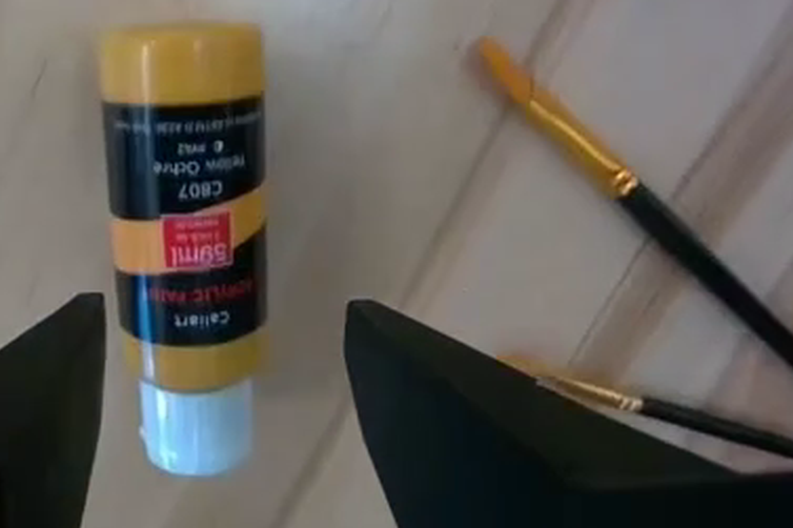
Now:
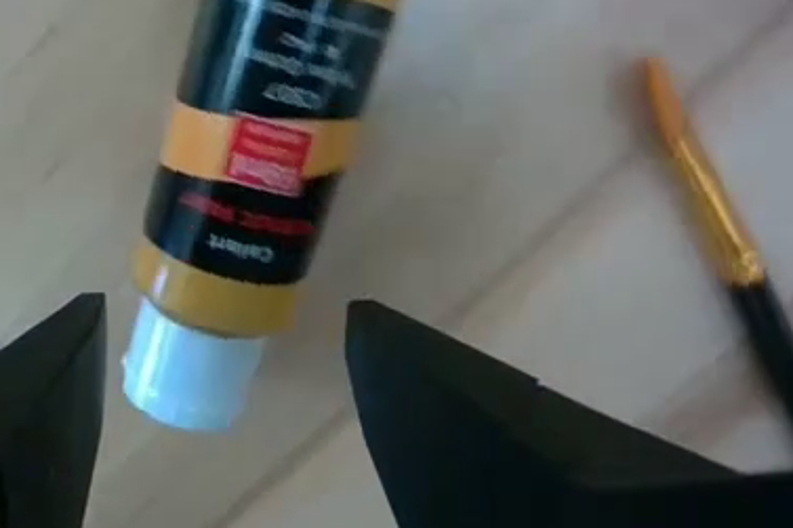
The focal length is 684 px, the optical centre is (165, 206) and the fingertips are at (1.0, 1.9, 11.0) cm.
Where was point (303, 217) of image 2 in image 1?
[242, 278]
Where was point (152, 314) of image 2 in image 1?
[151, 389]
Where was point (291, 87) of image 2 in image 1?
[198, 183]
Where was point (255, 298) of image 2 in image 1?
[227, 353]
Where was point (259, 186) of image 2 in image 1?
[200, 266]
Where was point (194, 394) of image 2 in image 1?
[206, 445]
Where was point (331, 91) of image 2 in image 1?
[230, 175]
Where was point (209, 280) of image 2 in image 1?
[184, 353]
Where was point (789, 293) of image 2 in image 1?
[666, 192]
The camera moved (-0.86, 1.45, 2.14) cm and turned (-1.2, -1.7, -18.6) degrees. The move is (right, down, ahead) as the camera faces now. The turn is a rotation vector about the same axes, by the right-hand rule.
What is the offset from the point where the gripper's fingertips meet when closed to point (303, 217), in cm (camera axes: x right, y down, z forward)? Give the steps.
Match in image 1: (242, 278)
Lens distortion: small
Without the rotation = (242, 278) rotated by (1.2, 1.7, 18.6) degrees = (237, 288)
Parallax in y = 288 - 217 = 71 px
Pixels from centre = 288 - 206 = 82 px
Depth = (focal length * move down - pixels from centre * move ahead) / parallax = (684 * 1.45 - 82 * 2.14) / 71 = (991.8 - 175.48) / 71 = 816.32 / 71 = 11.5 cm
Right of the camera = (x - centre x) * depth / focal length = (303 - 165) * 11.5 / 684 = 2.3 cm
Down from the camera = (y - centre y) * depth / focal length = (217 - 206) * 11.5 / 684 = 0.2 cm
Offset = (right, down, depth) - fingertips = (2.3, 0.2, 11.5) - (1.0, 1.9, 11.0) = (1.3, -1.7, 0.5) cm
Between the fingers? maybe
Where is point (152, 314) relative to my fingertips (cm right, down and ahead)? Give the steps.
Match in image 1: (151, 389)
Lens distortion: small
Without the rotation = (151, 389) rotated by (1.2, 1.7, 18.6) degrees = (116, 363)
Parallax in y = 363 - 314 = 49 px
Pixels from centre = 363 - 206 = 157 px
Depth = (focal length * move down - pixels from centre * move ahead) / parallax = (684 * 1.45 - 157 * 2.14) / 49 = (991.8 - 335.98) / 49 = 655.82 / 49 = 13.4 cm
Right of the camera = (x - centre x) * depth / focal length = (152 - 165) * 13.4 / 684 = -0.3 cm
Down from the camera = (y - centre y) * depth / focal length = (314 - 206) * 13.4 / 684 = 2.1 cm
Offset = (right, down, depth) - fingertips = (-0.3, 2.1, 13.4) - (1.0, 1.9, 11.0) = (-1.3, 0.2, 2.4) cm
Between the fingers? no
